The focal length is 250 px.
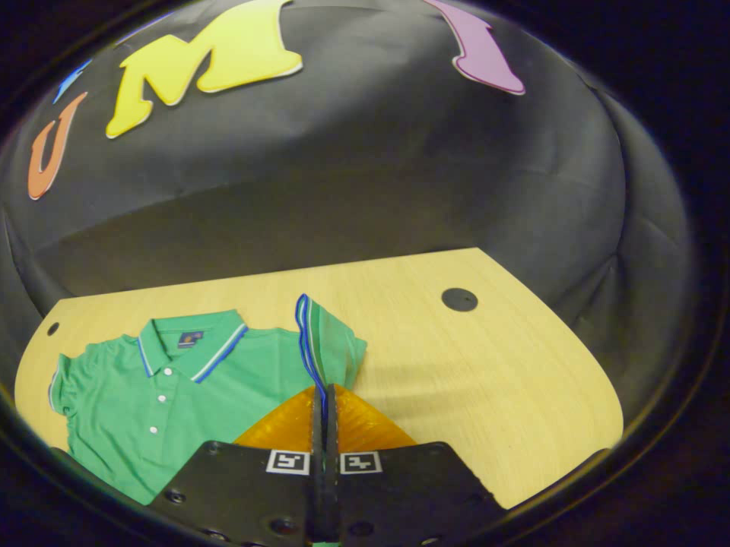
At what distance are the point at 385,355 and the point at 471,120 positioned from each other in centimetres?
38.2

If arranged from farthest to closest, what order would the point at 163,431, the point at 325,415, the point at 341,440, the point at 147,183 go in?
1. the point at 147,183
2. the point at 163,431
3. the point at 325,415
4. the point at 341,440

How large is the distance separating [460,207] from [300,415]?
1.300 ft

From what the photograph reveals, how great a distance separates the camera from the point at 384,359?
244 millimetres

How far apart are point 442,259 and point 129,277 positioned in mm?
615

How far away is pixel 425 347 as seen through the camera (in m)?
0.260

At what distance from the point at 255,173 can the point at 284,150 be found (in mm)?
51

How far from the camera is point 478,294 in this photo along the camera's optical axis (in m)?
0.347

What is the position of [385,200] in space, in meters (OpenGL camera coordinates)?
(0.032, 0.122, -0.343)

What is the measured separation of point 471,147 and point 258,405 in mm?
456

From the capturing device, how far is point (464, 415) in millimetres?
175

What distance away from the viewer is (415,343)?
26.5 centimetres

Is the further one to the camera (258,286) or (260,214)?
(258,286)

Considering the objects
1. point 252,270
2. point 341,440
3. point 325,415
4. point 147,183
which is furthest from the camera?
point 252,270

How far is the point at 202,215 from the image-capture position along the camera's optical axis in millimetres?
286

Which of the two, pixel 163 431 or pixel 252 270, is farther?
pixel 252 270

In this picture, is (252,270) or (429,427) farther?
(252,270)

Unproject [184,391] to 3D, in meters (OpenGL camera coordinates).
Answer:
(-0.183, -0.141, -0.172)

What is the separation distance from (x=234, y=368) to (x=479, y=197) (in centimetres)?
45.2

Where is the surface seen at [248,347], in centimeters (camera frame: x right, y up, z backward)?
(-13.4, -9.9, -24.9)

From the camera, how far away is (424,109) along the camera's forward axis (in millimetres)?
249

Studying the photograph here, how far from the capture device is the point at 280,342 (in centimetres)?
26.0

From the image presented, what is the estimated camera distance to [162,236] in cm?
28.5
